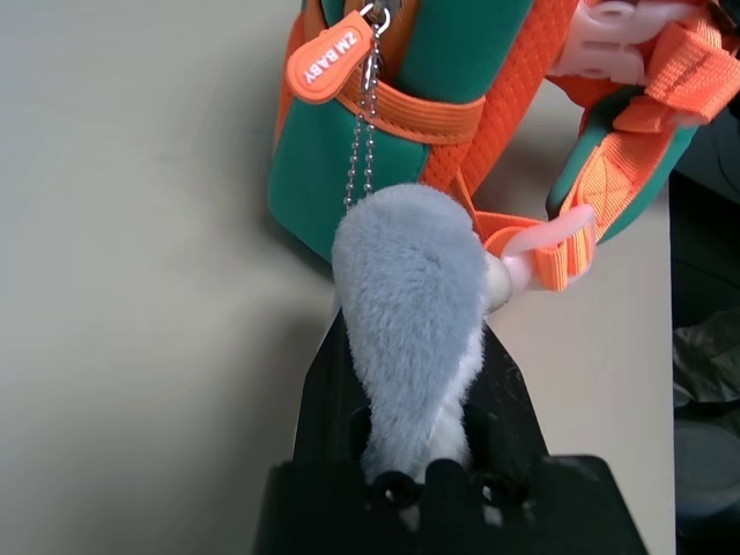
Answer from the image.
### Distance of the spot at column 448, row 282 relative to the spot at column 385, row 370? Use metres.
0.022

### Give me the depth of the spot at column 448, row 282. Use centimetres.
9.2

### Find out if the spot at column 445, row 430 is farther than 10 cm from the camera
No.

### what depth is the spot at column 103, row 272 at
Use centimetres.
17.8

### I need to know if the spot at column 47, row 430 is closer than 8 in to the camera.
Yes.

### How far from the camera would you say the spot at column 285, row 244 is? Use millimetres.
215

